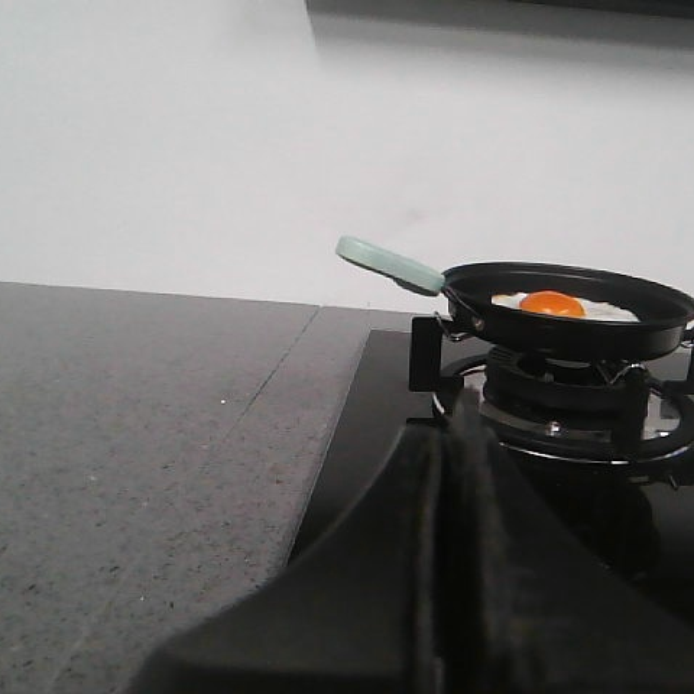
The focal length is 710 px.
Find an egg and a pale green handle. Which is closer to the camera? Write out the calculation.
Egg: pixel (547, 302), depth ≈ 45.4 cm
Pale green handle: pixel (418, 278), depth ≈ 37.7 cm
Depths: 37.7 < 45.4
Answer: pale green handle
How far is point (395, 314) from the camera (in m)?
0.74
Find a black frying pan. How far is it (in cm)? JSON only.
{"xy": [473, 278], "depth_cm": 50.0}
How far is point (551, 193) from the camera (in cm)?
72.4
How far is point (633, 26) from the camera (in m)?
0.68
